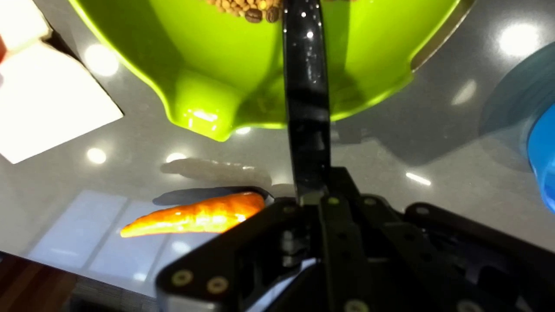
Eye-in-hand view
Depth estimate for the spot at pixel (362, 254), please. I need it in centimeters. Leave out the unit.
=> 9.0
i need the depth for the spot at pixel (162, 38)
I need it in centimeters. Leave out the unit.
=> 18.1
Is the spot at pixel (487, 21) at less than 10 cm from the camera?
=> no
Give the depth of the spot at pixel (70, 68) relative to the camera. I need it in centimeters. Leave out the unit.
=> 26.2
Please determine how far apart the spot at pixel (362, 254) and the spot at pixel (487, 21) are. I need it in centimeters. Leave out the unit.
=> 20.3
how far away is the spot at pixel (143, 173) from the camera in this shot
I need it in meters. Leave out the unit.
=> 0.333
